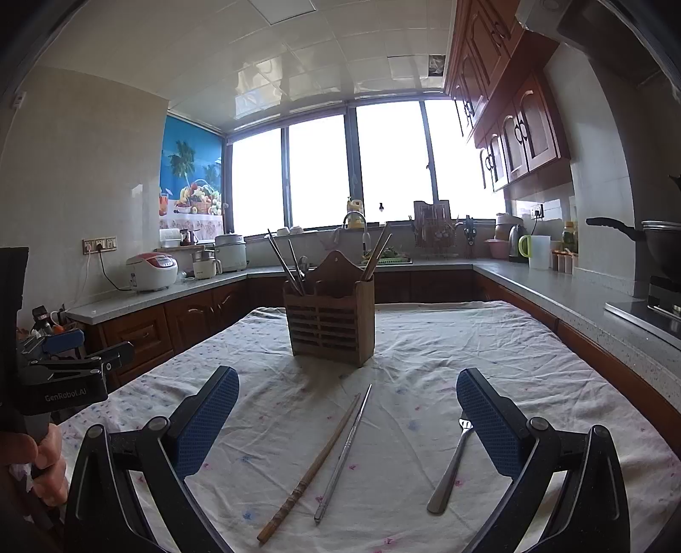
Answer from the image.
The depth of pixel (x=137, y=172) minus the depth of pixel (x=559, y=285) comes out to 0.58 metres.
The distance between the lens and pixel (x=155, y=177) is 1.37 metres.
In this image, the depth of pixel (x=419, y=76) is roughly 1.51 metres.
The depth at pixel (x=155, y=183) is 1.38 metres.
The z-distance from the camera to pixel (x=356, y=182) is 2.10 metres.
From the viewpoint of this photo, pixel (x=406, y=87) is 1.71 metres away.
The direct distance between pixel (x=419, y=76) and pixel (x=155, y=177) works out to 2.15 metres.
